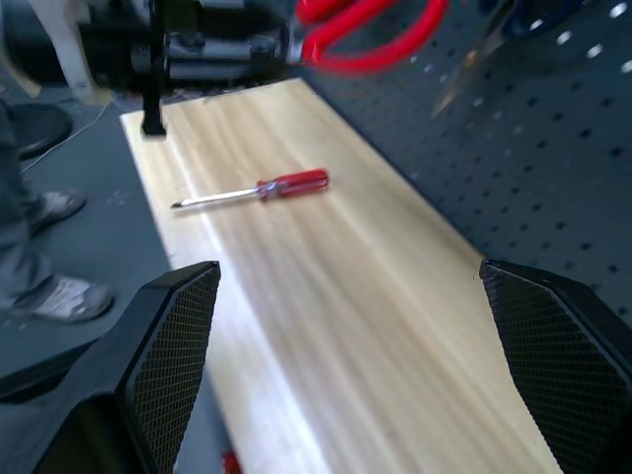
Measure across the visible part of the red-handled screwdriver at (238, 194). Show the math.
Actual size ≈ 18.3 cm
Edge pixels: (172, 207), (328, 178)
Size in the image = sqrt((328 - 172)^2 + (207 - 178)^2) = 159 px
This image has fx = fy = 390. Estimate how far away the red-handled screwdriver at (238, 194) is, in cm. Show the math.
Distance from the camera = focal length * actual size / size in the image = 390 * 18.3 / 159 = 44.9 cm
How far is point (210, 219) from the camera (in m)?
0.434
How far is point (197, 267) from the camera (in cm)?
9.7
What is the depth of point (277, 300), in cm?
36.3
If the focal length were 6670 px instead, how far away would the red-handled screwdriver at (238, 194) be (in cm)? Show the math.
Distance from the camera = focal length * actual size / size in the image = 6670 * 18.3 / 159 = 767.7 cm
